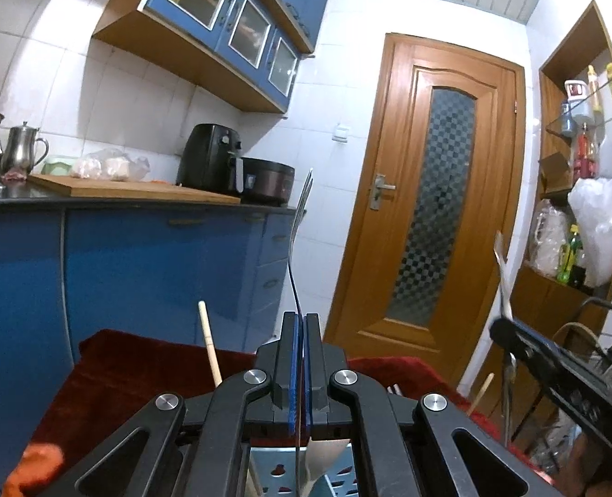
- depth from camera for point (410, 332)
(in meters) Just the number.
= 1.405
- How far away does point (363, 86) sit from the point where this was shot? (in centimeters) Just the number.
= 135.4
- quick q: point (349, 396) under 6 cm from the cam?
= No
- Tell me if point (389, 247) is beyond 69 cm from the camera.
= Yes
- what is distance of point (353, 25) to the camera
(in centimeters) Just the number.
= 131.4
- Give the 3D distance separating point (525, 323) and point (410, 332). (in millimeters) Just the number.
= 639
